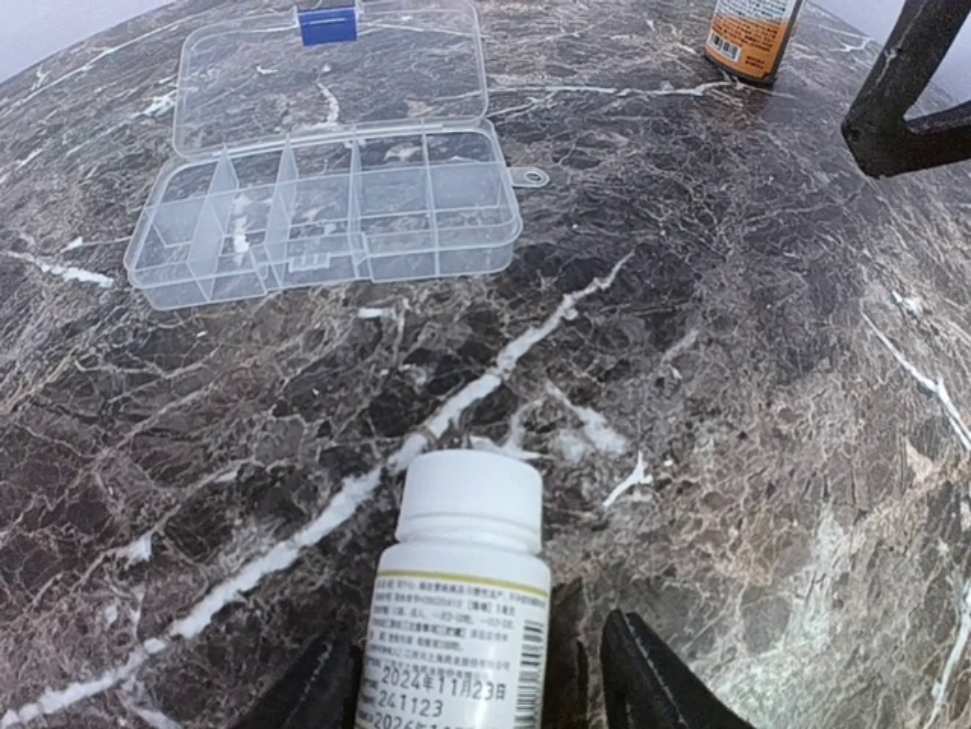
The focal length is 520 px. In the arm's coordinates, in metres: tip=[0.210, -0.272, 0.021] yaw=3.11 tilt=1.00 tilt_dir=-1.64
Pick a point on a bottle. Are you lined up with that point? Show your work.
Bottle: pixel (460, 606)
Going straight down, the gripper lands at: (485, 643)
Offset right in the picture ≈ -0.006 m
Offset up in the picture ≈ 0.004 m
Picture right, in the arm's axes = (cos(yaw), sin(yaw)) = (cos(3.11), sin(3.11)) = (-1.000, 0.032)
Picture up, in the arm's axes = (-sin(yaw), cos(yaw)) = (-0.032, -1.000)
Move = offset right · picture right + offset up · picture up = -0.006 · (-1.000, 0.032) + 0.004 · (-0.032, -1.000) = (0.006, -0.004) m
Goal = tip + move = (0.210, -0.272) + (0.006, -0.004) = (0.216, -0.276) m
Length of the move = √(0.006² + (-0.004)²) = 0.007 m
Lined up (within 0.02 m)? 0.007 < 0.02, so yes
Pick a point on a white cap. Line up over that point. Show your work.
White cap: pixel (466, 485)
Going straight down, the gripper lands at: (485, 643)
Offset right in the picture ≈ -0.005 m
Offset up in the picture ≈ 0.026 m
Picture right, in the arm's axes = (cos(yaw), sin(yaw)) = (cos(3.11), sin(3.11)) = (-1.000, 0.032)
Picture up, in the arm's axes = (-sin(yaw), cos(yaw)) = (-0.032, -1.000)
Move = offset right · picture right + offset up · picture up = -0.005 · (-1.000, 0.032) + 0.026 · (-0.032, -1.000) = (0.004, -0.026) m
Goal = tip + move = (0.210, -0.272) + (0.004, -0.026) = (0.214, -0.298) m
Length of the move = √(0.004² + (-0.026)²) = 0.026 m
Lined up to begin with (within 0.02 m)? 0.026 ≥ 0.02, so no
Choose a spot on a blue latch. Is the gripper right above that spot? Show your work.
Blue latch: pixel (331, 23)
Going straight down, the gripper lands at: (485, 643)
Offset right in the picture ≈ -0.064 m
Offset up in the picture ≈ 0.221 m
Picture right, in the arm's axes = (cos(yaw), sin(yaw)) = (cos(3.11), sin(3.11)) = (-1.000, 0.032)
Picture up, in the arm's axes = (-sin(yaw), cos(yaw)) = (-0.032, -1.000)
Move = offset right · picture right + offset up · picture up = -0.064 · (-1.000, 0.032) + 0.221 · (-0.032, -1.000) = (0.057, -0.223) m
Goal = tip + move = (0.210, -0.272) + (0.057, -0.223) = (0.267, -0.495) m
Length of the move = √(0.057² + (-0.223)²) = 0.230 m
Lined up (within 0.02 m)? 0.230 ≥ 0.02, so no
